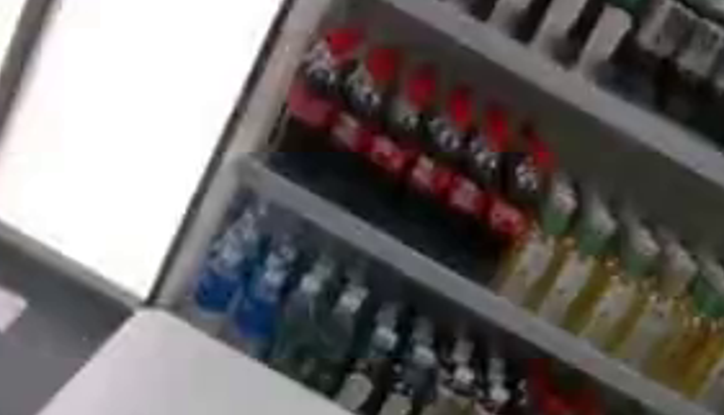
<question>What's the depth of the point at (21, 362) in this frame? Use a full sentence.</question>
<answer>The point at (21, 362) lies at roughly 174.4 centimetres from the camera.</answer>
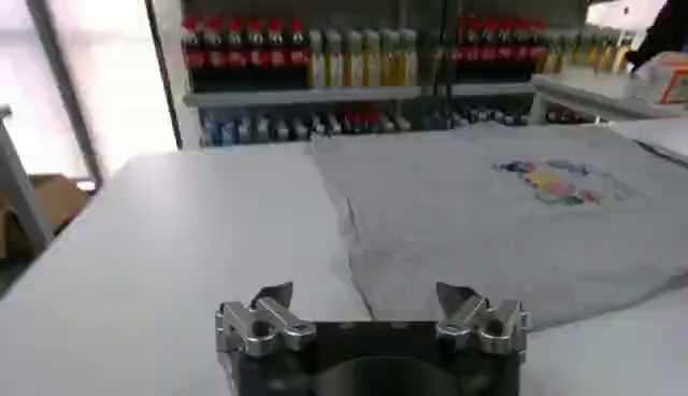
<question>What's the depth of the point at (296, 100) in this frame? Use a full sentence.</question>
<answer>The point at (296, 100) lies at roughly 132.3 centimetres from the camera.</answer>
